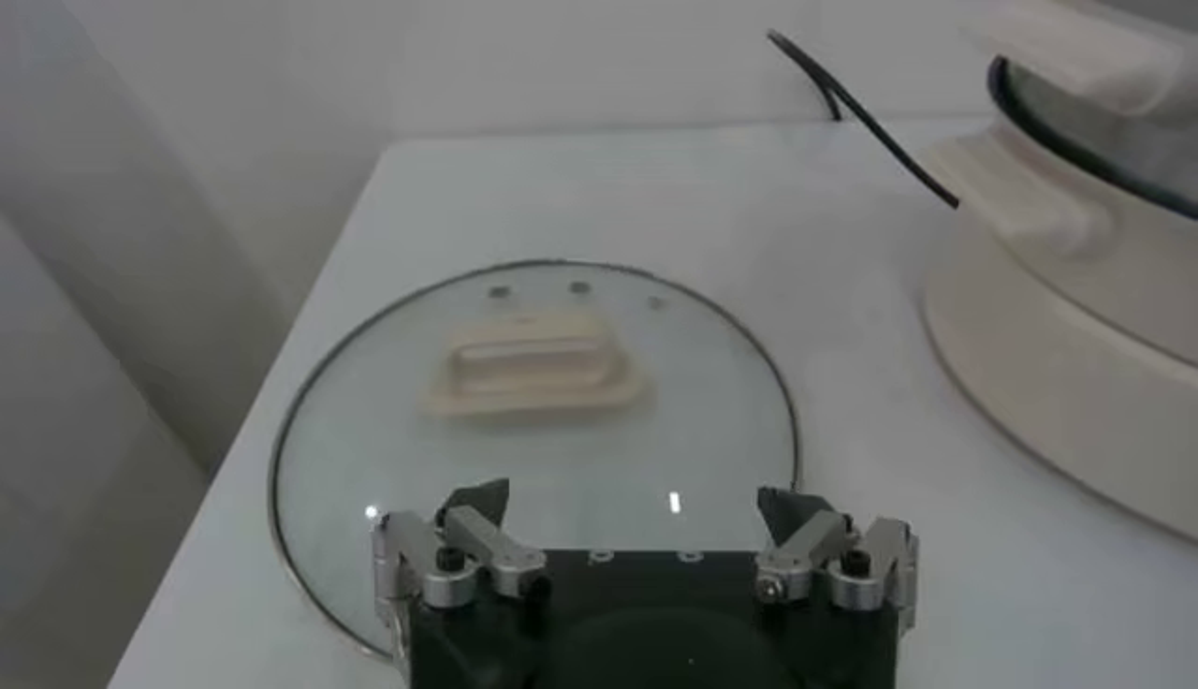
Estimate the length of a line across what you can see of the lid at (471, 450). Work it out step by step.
Real span ~ 28.4 cm
Edge pixels: (272, 507), (773, 366)
Apparent span = sqrt((773 - 272)**2 + (507 - 366)**2) = 520 px
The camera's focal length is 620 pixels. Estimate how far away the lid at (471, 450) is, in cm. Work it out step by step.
Depth = focal length * real span / apparent span = 620 * 28.4 / 520 = 33.9 cm
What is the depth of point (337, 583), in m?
0.277
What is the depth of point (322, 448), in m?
0.332
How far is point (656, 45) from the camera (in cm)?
57.0
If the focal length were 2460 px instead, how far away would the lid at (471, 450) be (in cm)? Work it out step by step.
Depth = focal length * real span / apparent span = 2460 * 28.4 / 520 = 134.4 cm
